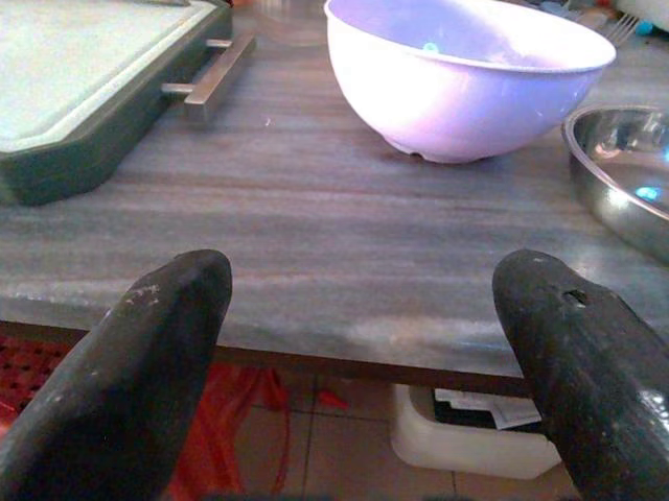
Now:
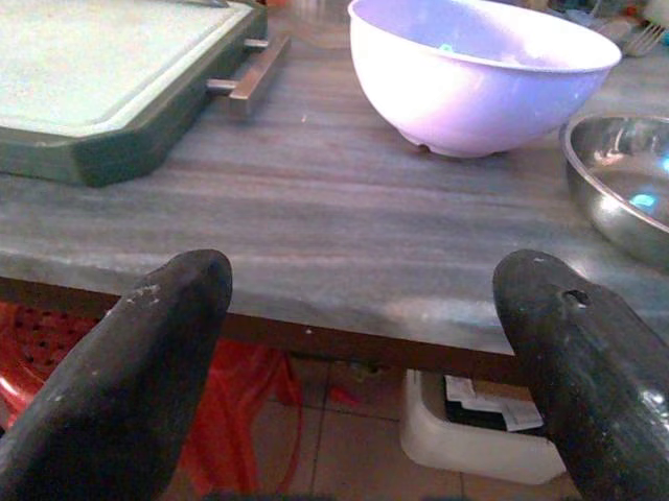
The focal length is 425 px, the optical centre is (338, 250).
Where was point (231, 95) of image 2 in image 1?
[186, 100]
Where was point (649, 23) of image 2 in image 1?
[623, 14]
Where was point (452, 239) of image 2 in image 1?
[423, 249]
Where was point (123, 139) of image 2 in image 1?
[63, 152]
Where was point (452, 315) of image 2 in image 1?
[423, 336]
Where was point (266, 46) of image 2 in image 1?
[228, 46]
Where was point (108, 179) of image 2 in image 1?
[46, 197]
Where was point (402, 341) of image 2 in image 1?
[371, 366]
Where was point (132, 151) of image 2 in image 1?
[72, 166]
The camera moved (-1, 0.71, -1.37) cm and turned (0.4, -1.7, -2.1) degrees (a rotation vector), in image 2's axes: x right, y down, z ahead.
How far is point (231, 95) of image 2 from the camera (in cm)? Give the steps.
Match in image 1: (186, 100)
Lens distortion: small
With the camera's turn undone = (186, 100) rotated by (-0.4, 1.7, 2.1) degrees = (206, 100)
Shift in x = 206 - 231 = -25 px
Pixels from centre = 206 - 338 = -132 px
Depth = (focal length × move right - pixels from centre × move ahead) / shift = (425 × (-1) - (-132) × (-1.37)) / (-25) = (-425 - 180.84) / (-25) = -605.84 / (-25) = 24.2 cm
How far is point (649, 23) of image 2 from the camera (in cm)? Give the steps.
Match in image 1: (623, 14)
Lens distortion: small
With the camera's turn undone = (623, 14) rotated by (-0.4, 1.7, 2.1) degrees = (649, 24)
Shift in y = 24 - 23 = 1 px, too small to triangulate
Estimated depth ≈ 54.1 cm
